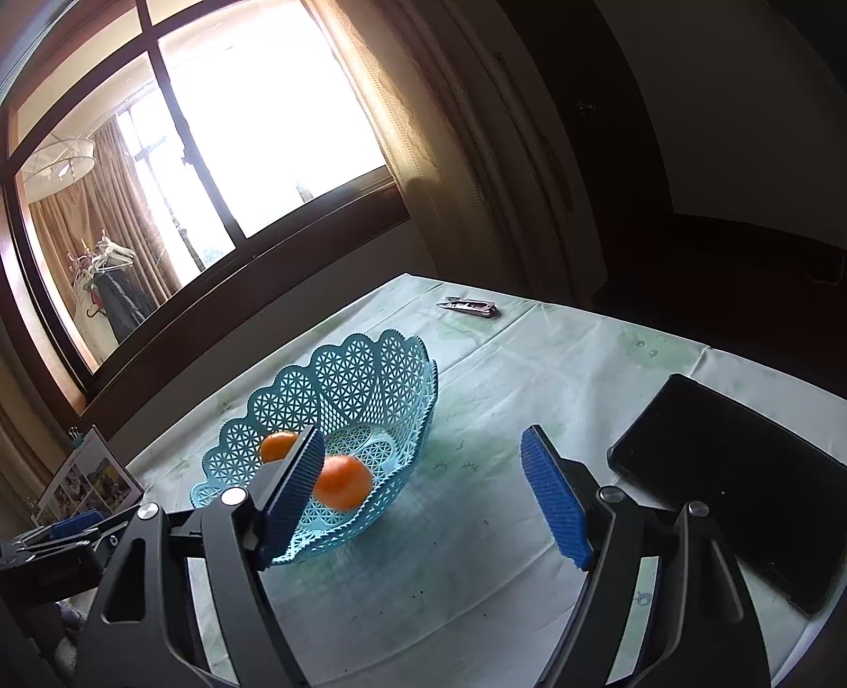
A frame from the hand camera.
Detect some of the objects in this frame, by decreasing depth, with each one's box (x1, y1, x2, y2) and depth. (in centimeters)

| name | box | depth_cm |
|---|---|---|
| beige curtain | [302, 0, 571, 303] | 67.8 |
| blue plastic basket | [191, 330, 437, 565] | 27.5 |
| orange fruit | [259, 430, 299, 464] | 23.1 |
| orange fruit | [313, 455, 373, 511] | 17.9 |

